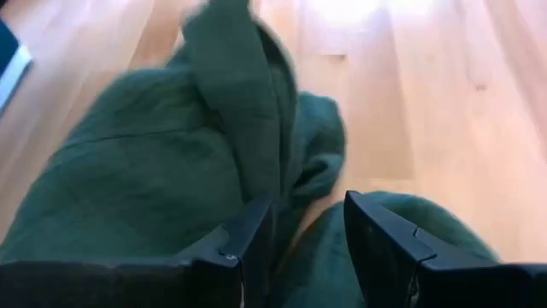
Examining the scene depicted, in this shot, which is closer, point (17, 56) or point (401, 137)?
point (401, 137)

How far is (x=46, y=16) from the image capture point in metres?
0.385

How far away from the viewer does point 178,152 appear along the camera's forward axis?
150 mm

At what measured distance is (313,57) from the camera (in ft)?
0.948

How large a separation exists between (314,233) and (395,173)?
0.085m

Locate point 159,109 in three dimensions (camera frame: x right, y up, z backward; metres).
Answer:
(-0.066, 0.027, -0.156)

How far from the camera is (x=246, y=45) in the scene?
0.501 ft

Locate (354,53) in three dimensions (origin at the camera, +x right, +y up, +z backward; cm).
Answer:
(8.1, 10.7, -28.5)

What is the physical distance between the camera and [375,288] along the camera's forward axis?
7.7 cm

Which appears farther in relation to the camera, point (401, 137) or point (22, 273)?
point (401, 137)

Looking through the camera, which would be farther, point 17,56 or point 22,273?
point 17,56

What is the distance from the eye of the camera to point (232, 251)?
0.061 metres

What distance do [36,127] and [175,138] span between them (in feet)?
0.798

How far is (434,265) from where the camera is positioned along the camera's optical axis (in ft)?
0.179

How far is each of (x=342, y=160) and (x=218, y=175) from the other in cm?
10.4

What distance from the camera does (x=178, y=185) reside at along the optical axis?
0.477 feet

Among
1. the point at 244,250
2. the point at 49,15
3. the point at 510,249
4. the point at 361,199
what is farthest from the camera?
the point at 49,15

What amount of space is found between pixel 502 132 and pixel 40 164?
1.379ft

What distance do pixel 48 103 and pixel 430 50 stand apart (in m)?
0.412

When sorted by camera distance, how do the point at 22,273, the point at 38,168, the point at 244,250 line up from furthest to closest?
the point at 38,168
the point at 244,250
the point at 22,273

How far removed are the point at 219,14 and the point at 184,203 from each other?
10.5 cm

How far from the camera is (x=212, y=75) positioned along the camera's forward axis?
15.4 cm

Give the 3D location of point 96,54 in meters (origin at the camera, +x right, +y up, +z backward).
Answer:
(-0.220, 0.126, -0.335)
